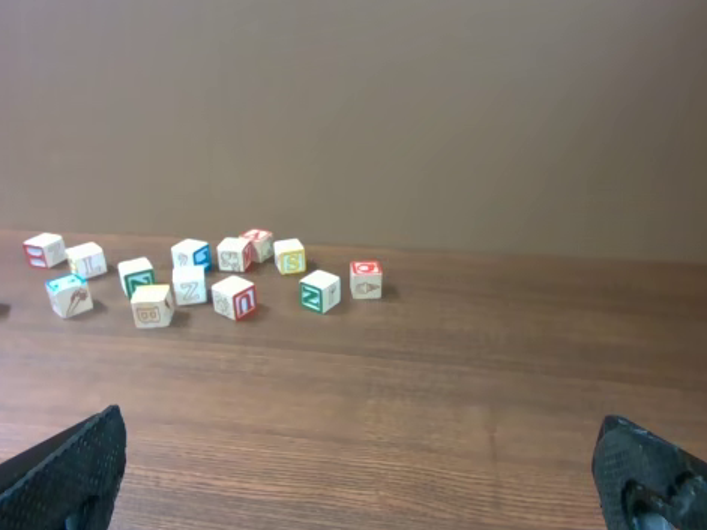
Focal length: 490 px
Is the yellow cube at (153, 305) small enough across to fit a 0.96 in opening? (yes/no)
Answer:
No
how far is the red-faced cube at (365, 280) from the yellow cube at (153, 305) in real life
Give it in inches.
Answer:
Approx. 8.1 in
